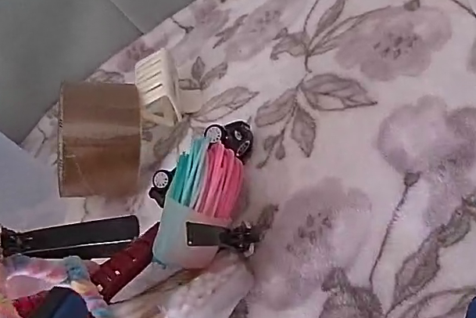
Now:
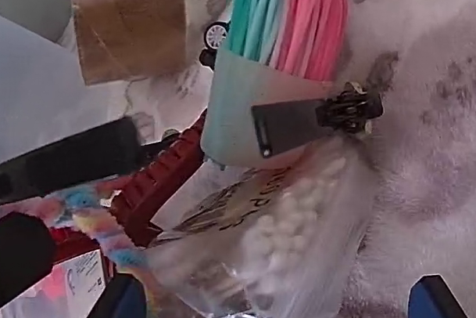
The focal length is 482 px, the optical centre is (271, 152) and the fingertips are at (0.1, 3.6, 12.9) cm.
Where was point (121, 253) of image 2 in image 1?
[100, 310]
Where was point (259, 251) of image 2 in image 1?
[178, 301]
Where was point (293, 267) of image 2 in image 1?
[193, 311]
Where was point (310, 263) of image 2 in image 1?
[203, 313]
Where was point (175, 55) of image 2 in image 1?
[128, 184]
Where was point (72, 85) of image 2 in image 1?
[39, 193]
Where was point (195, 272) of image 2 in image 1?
[143, 316]
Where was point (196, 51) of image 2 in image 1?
[145, 185]
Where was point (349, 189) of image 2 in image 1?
[235, 284]
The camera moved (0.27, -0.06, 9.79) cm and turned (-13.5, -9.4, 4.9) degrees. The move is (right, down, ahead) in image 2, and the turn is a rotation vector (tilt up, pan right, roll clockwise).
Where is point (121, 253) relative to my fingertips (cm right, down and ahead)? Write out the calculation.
Match in image 1: (100, 310)
Lens distortion: too large to triangulate
Estimated depth ≈ 12.9 cm
Right of the camera ≈ -4.2 cm
Down from the camera ≈ 2.8 cm
From the fingertips = (right, down, depth) - fingertips = (-4.2, 2.8, 12.9) - (0.1, 3.6, 12.9) = (-4.3, -0.8, 0.0) cm
Would the fingertips close on that exact spot? maybe
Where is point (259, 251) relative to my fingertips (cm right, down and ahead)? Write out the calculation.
Match in image 1: (178, 301)
Lens distortion: too large to triangulate
Estimated depth ≈ 11.2 cm
Right of the camera = (x - centre x) * depth / focal length = (259 - 271) * 11.2 / 482 = -0.3 cm
Down from the camera = (y - centre y) * depth / focal length = (251 - 152) * 11.2 / 482 = 2.3 cm
From the fingertips = (right, down, depth) - fingertips = (-0.3, 2.3, 11.2) - (0.1, 3.6, 12.9) = (-0.4, -1.3, -1.7) cm
Would the fingertips close on that exact spot? maybe
